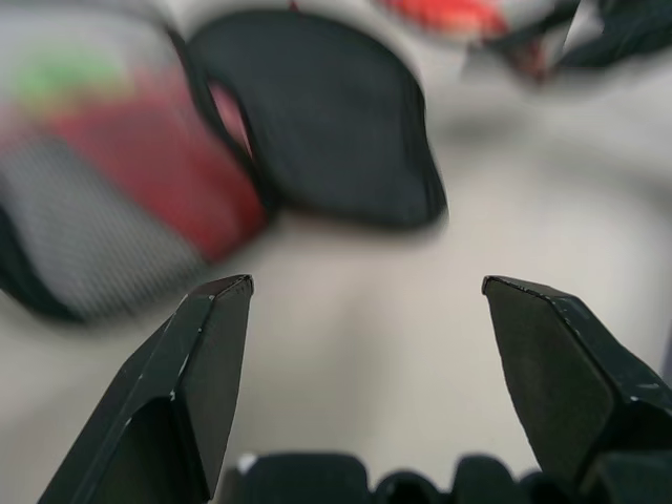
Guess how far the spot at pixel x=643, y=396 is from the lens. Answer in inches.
That's 2.3 inches.
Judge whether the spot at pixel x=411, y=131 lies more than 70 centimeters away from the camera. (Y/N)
N
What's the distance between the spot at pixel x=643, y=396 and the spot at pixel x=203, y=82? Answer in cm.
It comes to 24.2 centimeters.
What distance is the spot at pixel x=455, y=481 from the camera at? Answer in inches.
2.3 inches from the camera.
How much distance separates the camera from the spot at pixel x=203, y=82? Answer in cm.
About 23.3 centimeters.
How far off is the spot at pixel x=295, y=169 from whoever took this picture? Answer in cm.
Roughly 21.6 centimeters.
